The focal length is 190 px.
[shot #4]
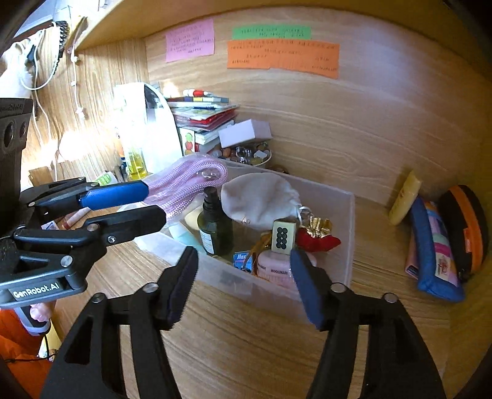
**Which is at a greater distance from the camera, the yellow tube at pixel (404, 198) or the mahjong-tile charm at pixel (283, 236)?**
yellow tube

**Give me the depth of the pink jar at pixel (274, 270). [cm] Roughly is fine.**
17

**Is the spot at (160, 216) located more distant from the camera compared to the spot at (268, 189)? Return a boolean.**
false

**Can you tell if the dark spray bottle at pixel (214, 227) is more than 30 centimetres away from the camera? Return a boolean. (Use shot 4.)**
false

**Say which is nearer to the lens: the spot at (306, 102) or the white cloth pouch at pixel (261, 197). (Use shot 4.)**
white cloth pouch at pixel (261, 197)

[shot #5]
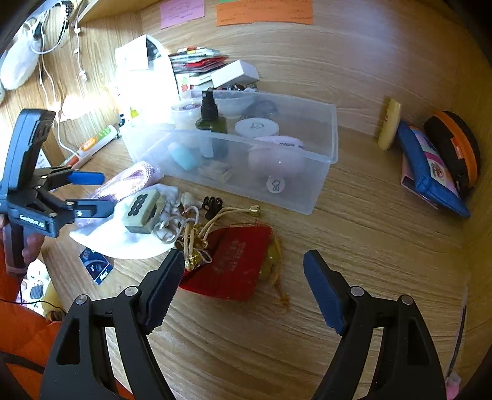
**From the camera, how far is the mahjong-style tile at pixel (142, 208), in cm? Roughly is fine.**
13

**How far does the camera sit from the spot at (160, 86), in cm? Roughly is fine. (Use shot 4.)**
40

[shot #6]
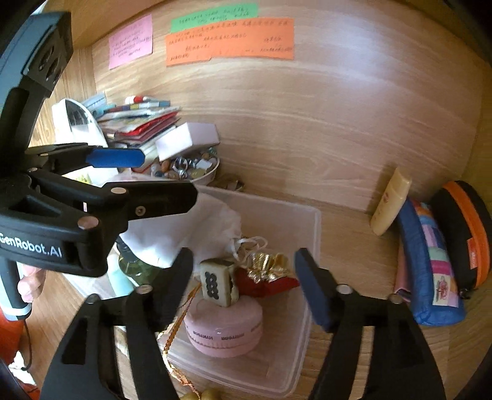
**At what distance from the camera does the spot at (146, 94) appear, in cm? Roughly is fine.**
29

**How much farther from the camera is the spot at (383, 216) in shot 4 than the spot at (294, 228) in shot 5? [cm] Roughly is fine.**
11

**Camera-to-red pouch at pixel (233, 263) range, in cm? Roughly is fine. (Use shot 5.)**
13

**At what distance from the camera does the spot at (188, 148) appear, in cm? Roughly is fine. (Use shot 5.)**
19

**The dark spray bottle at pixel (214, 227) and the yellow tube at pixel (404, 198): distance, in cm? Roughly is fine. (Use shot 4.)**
31

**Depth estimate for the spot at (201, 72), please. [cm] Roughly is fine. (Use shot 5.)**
30

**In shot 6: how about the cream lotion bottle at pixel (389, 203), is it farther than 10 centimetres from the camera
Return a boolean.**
true

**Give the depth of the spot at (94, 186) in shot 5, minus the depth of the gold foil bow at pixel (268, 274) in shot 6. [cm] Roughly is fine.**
11

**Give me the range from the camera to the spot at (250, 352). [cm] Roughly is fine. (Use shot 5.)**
11

